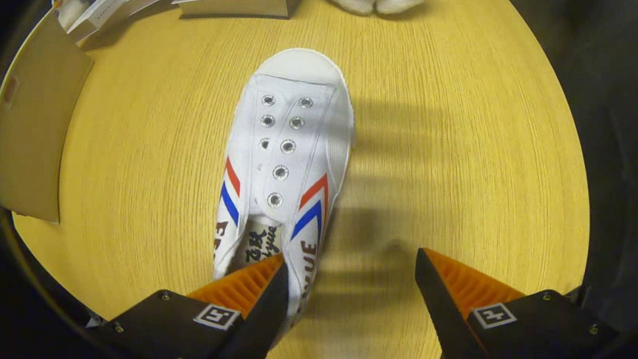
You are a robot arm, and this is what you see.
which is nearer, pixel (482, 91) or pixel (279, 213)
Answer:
Pixel (279, 213).
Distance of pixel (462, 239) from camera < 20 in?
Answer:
Yes.
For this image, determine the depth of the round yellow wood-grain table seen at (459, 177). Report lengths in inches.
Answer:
8.1 in.
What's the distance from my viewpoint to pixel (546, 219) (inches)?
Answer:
7.8 in.
